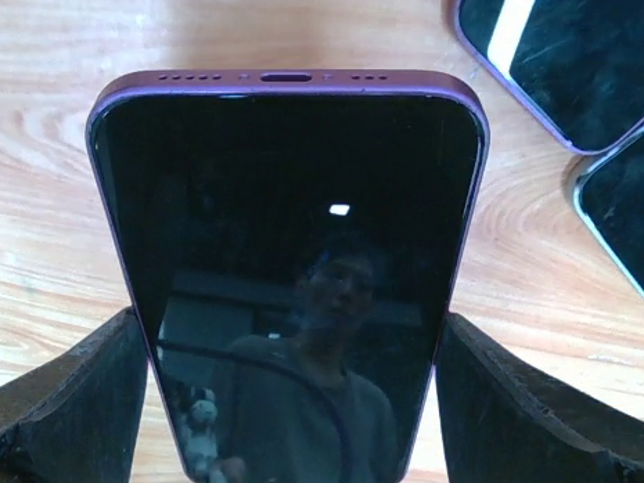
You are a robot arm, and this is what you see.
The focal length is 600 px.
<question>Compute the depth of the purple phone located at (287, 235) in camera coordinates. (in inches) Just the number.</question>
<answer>5</answer>
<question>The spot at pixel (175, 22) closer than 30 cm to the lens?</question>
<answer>yes</answer>
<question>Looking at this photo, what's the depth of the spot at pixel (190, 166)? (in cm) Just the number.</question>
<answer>11</answer>
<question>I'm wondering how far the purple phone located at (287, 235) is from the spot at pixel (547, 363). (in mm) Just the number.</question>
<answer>163</answer>
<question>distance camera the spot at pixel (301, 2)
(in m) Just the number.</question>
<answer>0.17</answer>
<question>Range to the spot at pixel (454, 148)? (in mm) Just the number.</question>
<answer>103</answer>
